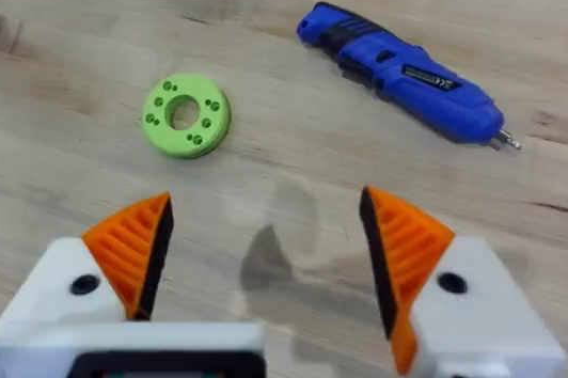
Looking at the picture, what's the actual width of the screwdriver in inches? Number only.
2.0
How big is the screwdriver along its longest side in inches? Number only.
9.3
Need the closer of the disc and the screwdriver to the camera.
screwdriver
